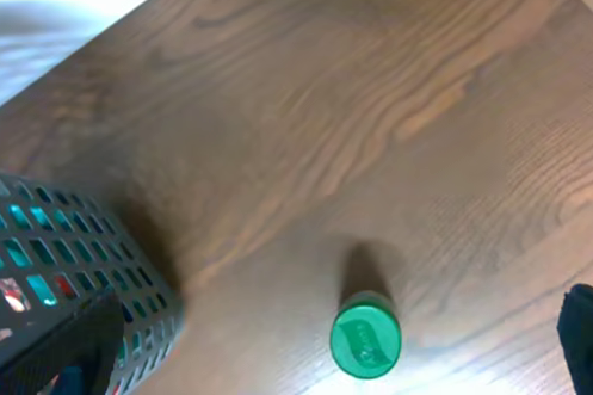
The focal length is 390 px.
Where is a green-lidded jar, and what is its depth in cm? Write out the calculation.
Position in the image: (366, 335)
Edges: (331, 335), (400, 335)
Span in the image = 400 − 331 = 69 px
Actual span ≈ 6.3 cm
Depth = focal length × actual span ÷ span in the image = 390 × 6.3 ÷ 69 = 35.6 cm
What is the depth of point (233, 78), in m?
0.48
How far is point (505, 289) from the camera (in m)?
0.42
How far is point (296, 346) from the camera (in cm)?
43.8
